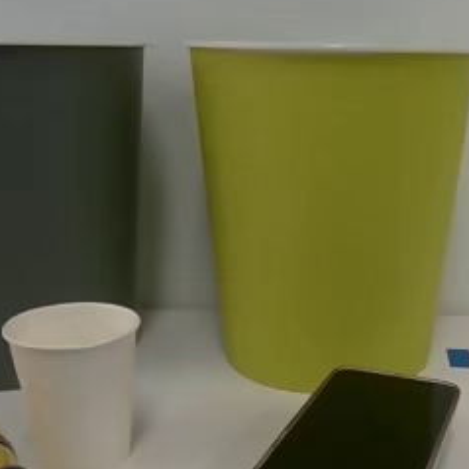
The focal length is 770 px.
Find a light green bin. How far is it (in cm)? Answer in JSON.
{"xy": [330, 208], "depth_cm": 48.5}
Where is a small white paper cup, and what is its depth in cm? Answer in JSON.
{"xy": [77, 379], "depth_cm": 40.0}
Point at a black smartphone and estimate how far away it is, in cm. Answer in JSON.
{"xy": [356, 458], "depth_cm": 38.1}
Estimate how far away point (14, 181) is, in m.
0.47
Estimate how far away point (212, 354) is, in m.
0.60
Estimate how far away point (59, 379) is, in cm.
39.8
